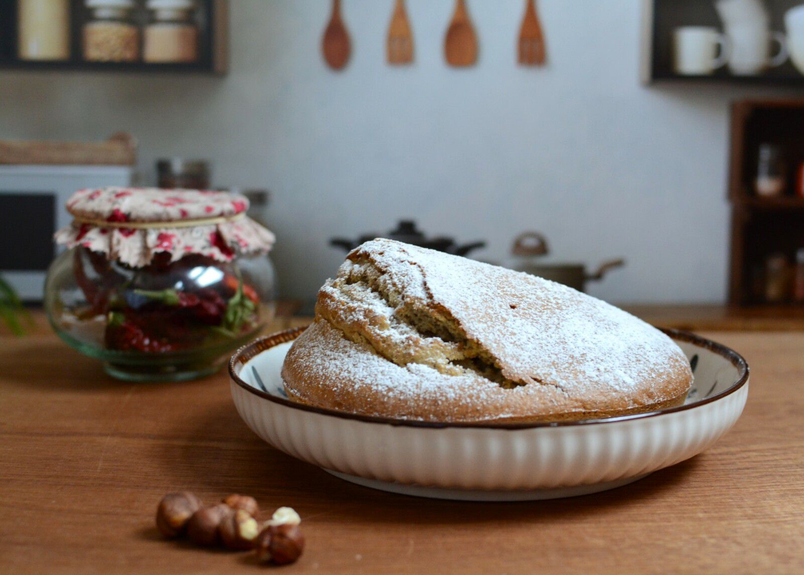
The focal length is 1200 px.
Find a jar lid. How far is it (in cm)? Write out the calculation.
Position in the image: (162, 224)
Edge pixels: (59, 231), (273, 234)
Size in the image = √((273 - 59)² + (234 - 231)²) = 214 px
Real size ≈ 13.1 cm
Distance from the camera = focal length × real size / size in the image = 1200 × 13.1 / 214 = 73.5 cm
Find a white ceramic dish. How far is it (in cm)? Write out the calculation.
Position in the image: (490, 445)
Edge pixels: (245, 420), (723, 433)
Size in the image = √((723 - 245)² + (433 - 420)²) = 478 px
Real size ≈ 21.7 cm
Distance from the camera = focal length × real size / size in the image = 1200 × 21.7 / 478 = 54.5 cm
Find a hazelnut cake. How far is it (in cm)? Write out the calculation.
Position in the image: (475, 346)
Edge pixels: (308, 329), (691, 372)
Size in the image = √((691 - 308)² + (372 - 329)²) = 385 px
Real size ≈ 18.9 cm
Distance from the camera = focal length × real size / size in the image = 1200 × 18.9 / 385 = 58.9 cm
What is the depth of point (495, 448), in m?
0.529
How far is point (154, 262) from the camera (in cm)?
72.9
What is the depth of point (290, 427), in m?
0.555
